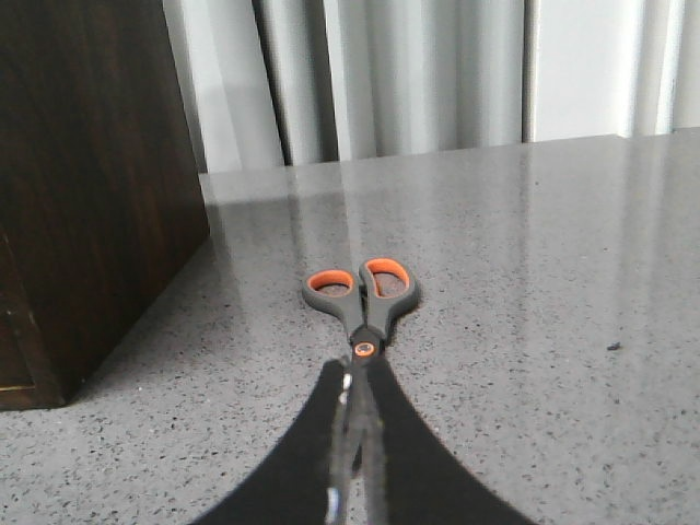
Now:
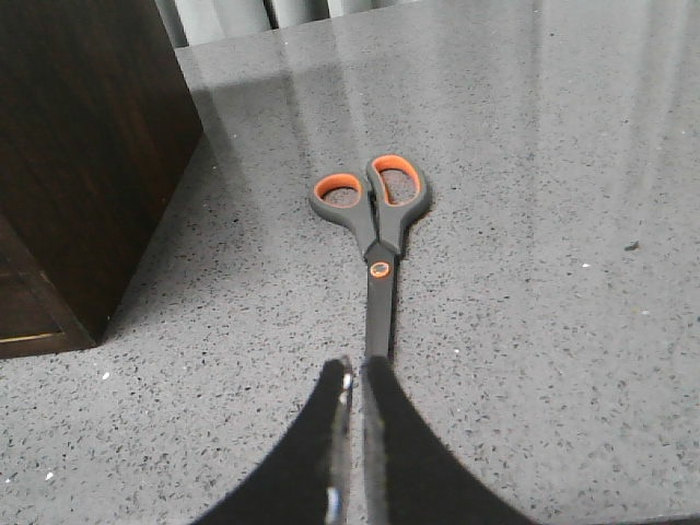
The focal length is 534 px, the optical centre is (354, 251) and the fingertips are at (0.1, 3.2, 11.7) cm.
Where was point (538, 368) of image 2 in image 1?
[520, 448]
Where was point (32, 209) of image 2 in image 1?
[36, 251]
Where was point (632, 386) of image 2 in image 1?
[618, 469]
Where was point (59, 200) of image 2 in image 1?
[63, 252]
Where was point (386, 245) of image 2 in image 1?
[373, 330]
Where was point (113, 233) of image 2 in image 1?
[106, 298]
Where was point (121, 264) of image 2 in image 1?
[108, 327]
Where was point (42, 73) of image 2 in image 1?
[75, 141]
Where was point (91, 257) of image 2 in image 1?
[80, 314]
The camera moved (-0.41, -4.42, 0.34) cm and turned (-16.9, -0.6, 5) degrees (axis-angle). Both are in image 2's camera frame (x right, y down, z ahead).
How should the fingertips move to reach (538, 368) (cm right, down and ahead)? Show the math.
In image 1: (520, 448)
Lens distortion: small
With the camera's turn undone = (520, 448) rotated by (16.9, 0.6, -5) degrees = (526, 268)
Shift in y = 268 - 368 = -100 px
Pixels from centre = 268 - 251 = 17 px
Depth = (focal length * move down - pixels from centre * move ahead) / shift = (534 * (-4.42) - 17 * 0.34) / (-100) = (-2360.28 - 5.78) / (-100) = -2366.06 / (-100) = 23.7 cm
Right of the camera = (x - centre x) * depth / focal length = (538 - 354) * 23.7 / 534 = 8.2 cm
Down from the camera = (y - centre y) * depth / focal length = (368 - 251) * 23.7 / 534 = 5.2 cm
From the fingertips = (right, down, depth) - fingertips = (8.2, 5.2, 23.7) - (0.1, 3.2, 11.7) = (8.1, 2.0, 12.0) cm
Would the fingertips close on that exact spot? no
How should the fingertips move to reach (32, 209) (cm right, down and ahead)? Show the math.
In image 1: (36, 251)
Lens distortion: small
With the camera's turn undone = (36, 251) rotated by (16.9, 0.6, -5) degrees = (26, 119)
Shift in y = 119 - 209 = -90 px
Pixels from centre = 119 - 251 = -132 px
Depth = (focal length * move down - pixels from centre * move ahead) / shift = (534 * (-4.42) - (-132) * 0.34) / (-90) = (-2360.28 - (-44.88)) / (-90) = -2315.4 / (-90) = 25.7 cm
Right of the camera ≈ -15.3 cm
Down from the camera ≈ -2.0 cm
From the fingertips = (right, down, depth) - fingertips = (-15.3, -2.0, 25.7) - (0.1, 3.2, 11.7) = (-15.4, -5.2, 14.0) cm
Would the fingertips close on that exact spot? no
